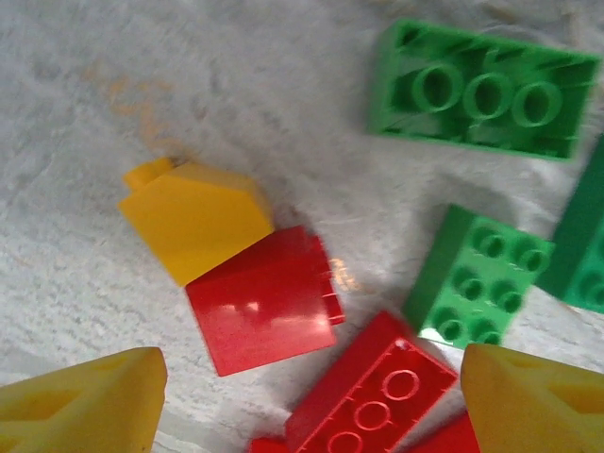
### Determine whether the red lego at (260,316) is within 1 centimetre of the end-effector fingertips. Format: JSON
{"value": false}

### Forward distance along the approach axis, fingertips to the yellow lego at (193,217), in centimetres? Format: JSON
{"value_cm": 2.3}

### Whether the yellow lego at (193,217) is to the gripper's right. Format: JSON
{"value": false}

